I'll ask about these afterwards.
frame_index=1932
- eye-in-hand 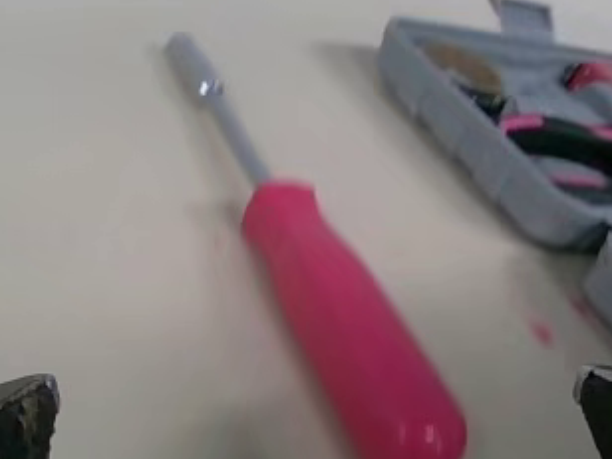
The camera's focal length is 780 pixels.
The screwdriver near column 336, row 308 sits 0.170 m from the camera.
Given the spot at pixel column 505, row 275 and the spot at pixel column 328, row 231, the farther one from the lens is the spot at pixel column 505, row 275.
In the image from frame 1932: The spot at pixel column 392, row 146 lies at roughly 0.272 m from the camera.
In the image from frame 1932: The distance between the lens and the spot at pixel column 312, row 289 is 0.175 m.
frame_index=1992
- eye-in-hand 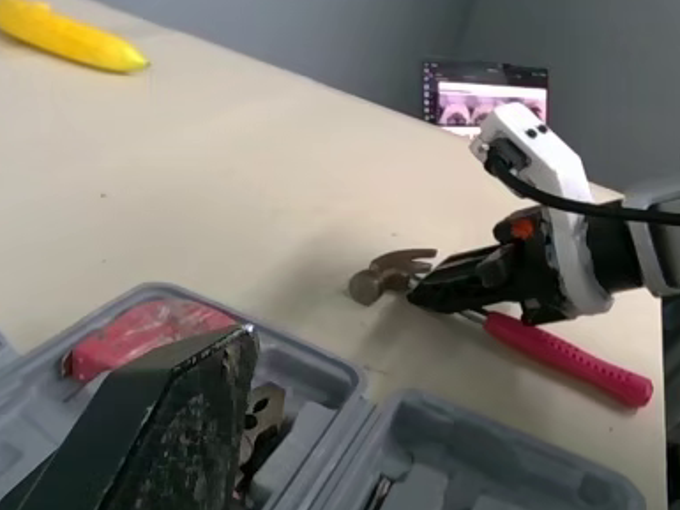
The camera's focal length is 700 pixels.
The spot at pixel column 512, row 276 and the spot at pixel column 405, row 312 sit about 0.068 m from each other.
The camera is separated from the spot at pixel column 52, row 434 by 0.257 m.
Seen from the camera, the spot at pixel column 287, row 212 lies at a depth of 0.467 m.
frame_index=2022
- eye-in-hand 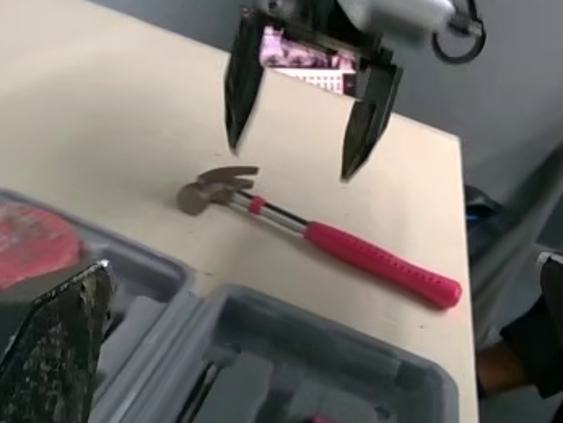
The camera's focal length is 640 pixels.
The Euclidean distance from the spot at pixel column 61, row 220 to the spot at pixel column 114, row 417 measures 0.115 m.
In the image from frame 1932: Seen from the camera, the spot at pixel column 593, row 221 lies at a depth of 0.254 m.
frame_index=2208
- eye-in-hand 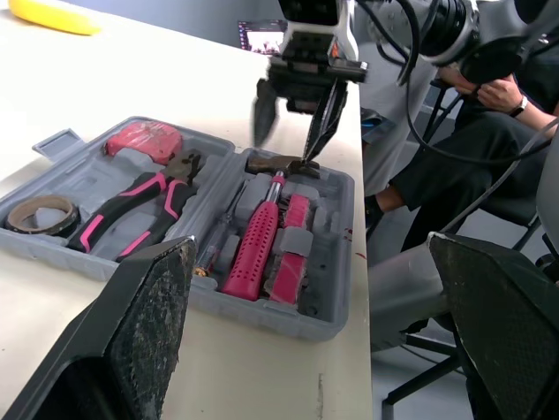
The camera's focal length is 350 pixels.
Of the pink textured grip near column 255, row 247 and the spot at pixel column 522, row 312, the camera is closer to the spot at pixel column 522, row 312.
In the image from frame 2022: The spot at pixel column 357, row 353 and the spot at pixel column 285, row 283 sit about 0.076 m from each other.
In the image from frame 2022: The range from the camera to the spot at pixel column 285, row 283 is 0.347 m.
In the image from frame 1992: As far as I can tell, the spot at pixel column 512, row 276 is 0.353 m from the camera.
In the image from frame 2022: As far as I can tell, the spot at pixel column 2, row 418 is 0.063 m from the camera.
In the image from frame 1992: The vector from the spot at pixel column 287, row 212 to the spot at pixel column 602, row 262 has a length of 0.217 m.
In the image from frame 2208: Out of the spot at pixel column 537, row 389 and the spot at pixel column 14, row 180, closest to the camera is the spot at pixel column 537, row 389.
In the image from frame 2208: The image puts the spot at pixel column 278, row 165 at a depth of 0.339 m.
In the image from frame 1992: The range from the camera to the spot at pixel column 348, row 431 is 0.271 m.
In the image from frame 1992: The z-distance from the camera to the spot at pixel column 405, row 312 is 0.391 m.
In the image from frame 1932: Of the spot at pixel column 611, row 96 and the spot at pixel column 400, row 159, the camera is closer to the spot at pixel column 400, row 159.
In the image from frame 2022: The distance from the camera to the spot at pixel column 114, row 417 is 0.211 m.
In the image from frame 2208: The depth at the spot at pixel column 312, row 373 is 0.202 m.
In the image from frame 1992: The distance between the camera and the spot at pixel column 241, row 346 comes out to 0.103 m.
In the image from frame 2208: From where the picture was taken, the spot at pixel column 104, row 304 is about 0.063 m away.
